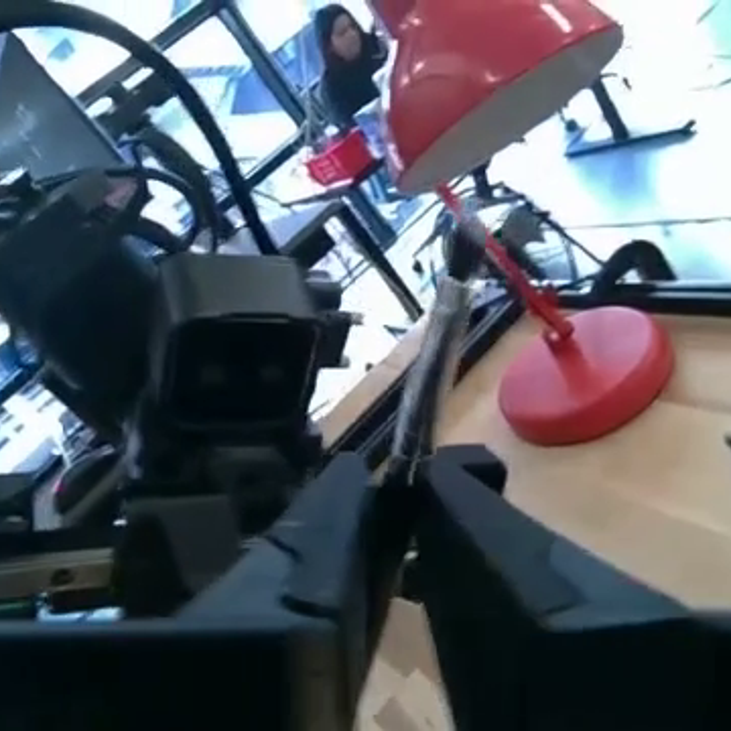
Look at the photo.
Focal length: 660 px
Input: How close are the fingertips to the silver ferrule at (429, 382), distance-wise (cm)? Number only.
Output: 1.8
